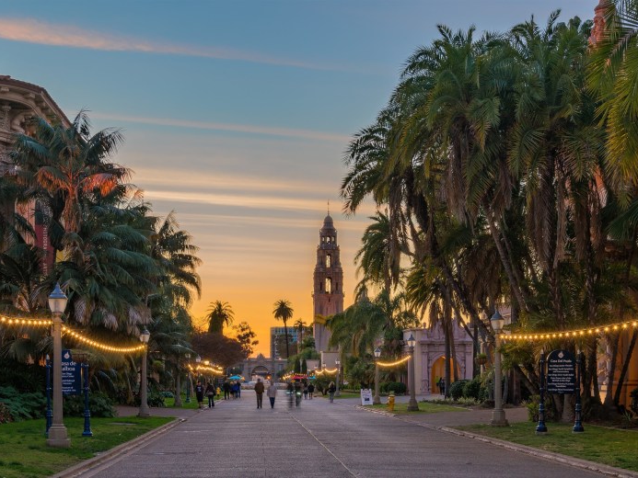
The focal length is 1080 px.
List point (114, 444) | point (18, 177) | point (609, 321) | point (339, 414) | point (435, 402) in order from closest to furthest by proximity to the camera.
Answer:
1. point (114, 444)
2. point (609, 321)
3. point (18, 177)
4. point (339, 414)
5. point (435, 402)

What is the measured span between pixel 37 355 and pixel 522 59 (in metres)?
20.3

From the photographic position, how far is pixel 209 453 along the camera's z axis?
24.4m

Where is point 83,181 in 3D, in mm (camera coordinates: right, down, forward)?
(-8858, -2163, 40516)

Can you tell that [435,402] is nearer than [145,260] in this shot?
No

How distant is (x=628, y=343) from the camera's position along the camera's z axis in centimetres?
3916

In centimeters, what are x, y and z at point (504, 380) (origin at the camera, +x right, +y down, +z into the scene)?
(863, 656, 5020)

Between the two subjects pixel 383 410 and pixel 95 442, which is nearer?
pixel 95 442

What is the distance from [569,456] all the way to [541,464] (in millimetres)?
1090

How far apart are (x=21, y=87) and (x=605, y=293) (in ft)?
89.2

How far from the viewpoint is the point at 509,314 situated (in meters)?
65.1

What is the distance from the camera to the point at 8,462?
2028 centimetres

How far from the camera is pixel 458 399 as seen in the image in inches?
2419

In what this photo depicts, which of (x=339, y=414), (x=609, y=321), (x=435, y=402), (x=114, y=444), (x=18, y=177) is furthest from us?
(x=435, y=402)

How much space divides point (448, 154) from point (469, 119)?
8.88ft

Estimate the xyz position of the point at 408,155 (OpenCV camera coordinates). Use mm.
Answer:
(2938, -2741, 35559)

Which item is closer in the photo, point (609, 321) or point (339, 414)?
point (609, 321)

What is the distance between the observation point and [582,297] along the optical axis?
3533 centimetres

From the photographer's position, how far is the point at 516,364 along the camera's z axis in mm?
35841

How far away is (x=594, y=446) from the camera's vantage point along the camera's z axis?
24839mm

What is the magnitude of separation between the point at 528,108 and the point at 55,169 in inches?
690

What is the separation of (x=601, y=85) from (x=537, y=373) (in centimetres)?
2139

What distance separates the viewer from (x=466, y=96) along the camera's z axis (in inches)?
1355
